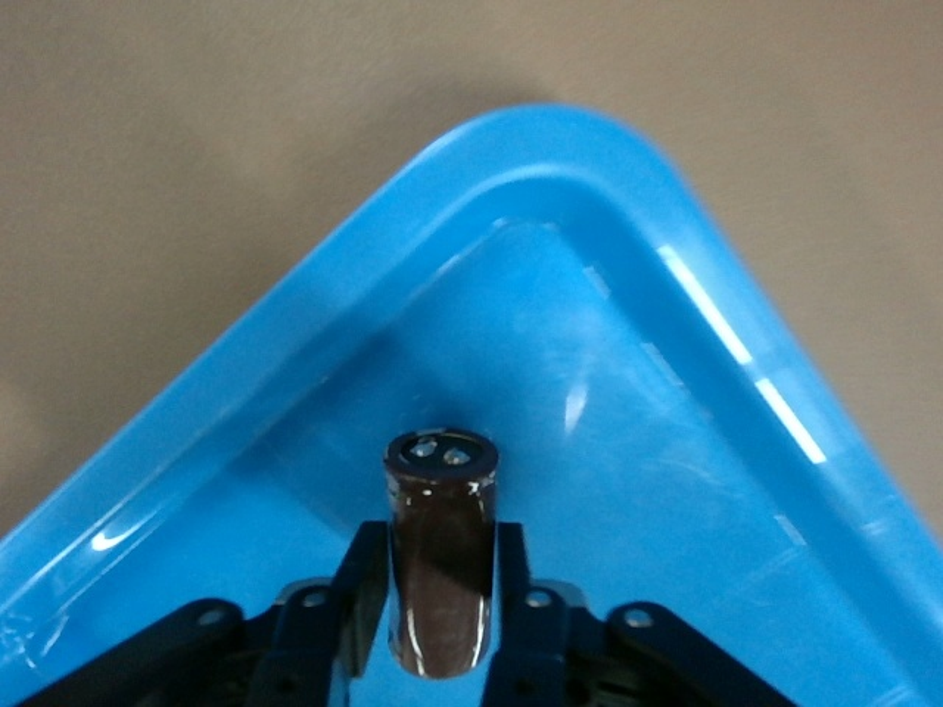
- length estimate for the capacitor: 6 centimetres
- range to the tray: 11 centimetres
